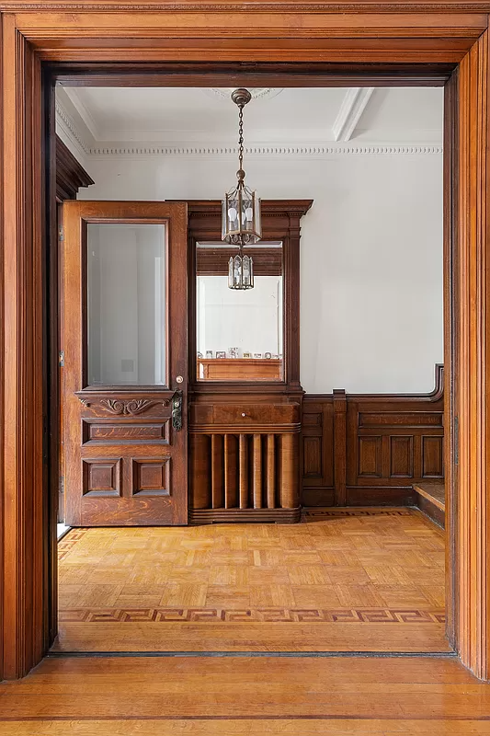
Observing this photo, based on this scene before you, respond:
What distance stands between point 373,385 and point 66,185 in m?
2.63

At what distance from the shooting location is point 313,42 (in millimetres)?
1781

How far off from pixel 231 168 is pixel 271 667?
3333mm

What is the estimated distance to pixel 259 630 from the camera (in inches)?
81.0

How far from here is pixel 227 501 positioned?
3.61 m

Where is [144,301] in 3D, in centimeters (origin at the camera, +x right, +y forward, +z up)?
(-69, 365, 46)

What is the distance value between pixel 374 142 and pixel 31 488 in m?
3.44

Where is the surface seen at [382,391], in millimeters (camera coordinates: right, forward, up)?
(1044, 4023, -178)

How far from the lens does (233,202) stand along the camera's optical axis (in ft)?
10.7

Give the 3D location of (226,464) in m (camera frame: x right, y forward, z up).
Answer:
(-0.12, 3.60, -0.65)

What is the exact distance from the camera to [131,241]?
361 cm

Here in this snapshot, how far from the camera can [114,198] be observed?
4000 mm

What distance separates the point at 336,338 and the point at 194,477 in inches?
58.0

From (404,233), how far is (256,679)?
326 cm

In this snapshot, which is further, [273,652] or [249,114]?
[249,114]

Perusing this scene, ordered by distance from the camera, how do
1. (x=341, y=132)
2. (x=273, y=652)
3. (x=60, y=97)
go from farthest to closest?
(x=341, y=132) → (x=60, y=97) → (x=273, y=652)

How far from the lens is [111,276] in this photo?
366 centimetres

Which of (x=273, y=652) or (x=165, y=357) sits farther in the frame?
(x=165, y=357)

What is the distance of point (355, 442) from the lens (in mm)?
3984

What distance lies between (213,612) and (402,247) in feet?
9.61

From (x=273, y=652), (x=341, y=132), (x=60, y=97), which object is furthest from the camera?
(x=341, y=132)

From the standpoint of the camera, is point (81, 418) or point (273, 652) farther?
point (81, 418)

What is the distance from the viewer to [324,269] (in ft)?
13.1
